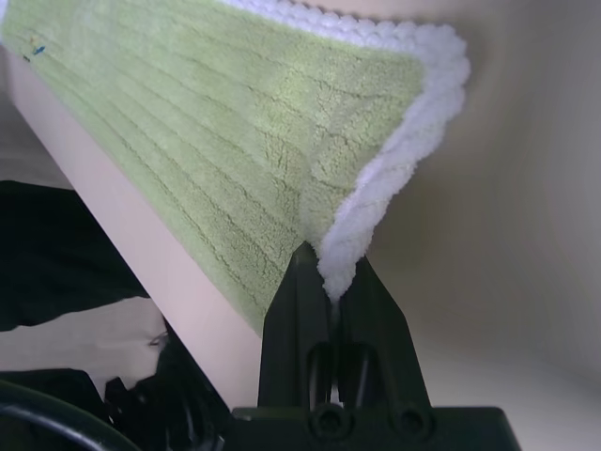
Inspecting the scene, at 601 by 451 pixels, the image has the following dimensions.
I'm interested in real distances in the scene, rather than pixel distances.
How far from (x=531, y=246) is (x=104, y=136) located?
31.2 cm

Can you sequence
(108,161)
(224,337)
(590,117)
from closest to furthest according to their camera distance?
(590,117) < (224,337) < (108,161)

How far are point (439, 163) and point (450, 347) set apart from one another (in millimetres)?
67

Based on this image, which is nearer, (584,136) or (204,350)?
(584,136)

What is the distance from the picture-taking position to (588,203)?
0.342ft

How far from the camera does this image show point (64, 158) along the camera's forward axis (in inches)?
15.72

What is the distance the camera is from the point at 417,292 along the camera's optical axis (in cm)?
14.2

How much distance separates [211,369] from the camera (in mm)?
238

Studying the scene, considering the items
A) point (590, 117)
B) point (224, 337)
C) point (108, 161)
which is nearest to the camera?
point (590, 117)

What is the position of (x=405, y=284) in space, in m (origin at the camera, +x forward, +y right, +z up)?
(0.145, 0.043, -0.023)

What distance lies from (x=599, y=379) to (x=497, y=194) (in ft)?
0.202

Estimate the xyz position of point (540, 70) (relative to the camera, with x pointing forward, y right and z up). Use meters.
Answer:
(0.108, 0.072, 0.045)

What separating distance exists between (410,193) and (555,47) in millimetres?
60

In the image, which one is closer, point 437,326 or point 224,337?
point 437,326

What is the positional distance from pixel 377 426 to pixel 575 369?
89 millimetres

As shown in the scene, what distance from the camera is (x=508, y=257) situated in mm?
120

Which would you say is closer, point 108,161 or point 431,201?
point 431,201

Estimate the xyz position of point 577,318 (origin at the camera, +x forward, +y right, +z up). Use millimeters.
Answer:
(111, 86, -28)

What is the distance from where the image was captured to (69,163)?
0.389 m

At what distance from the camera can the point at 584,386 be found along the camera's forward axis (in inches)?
4.38

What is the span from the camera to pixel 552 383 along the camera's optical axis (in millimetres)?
116

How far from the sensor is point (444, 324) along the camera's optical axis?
5.38 inches

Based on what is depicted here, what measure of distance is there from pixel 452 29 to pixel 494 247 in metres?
0.073
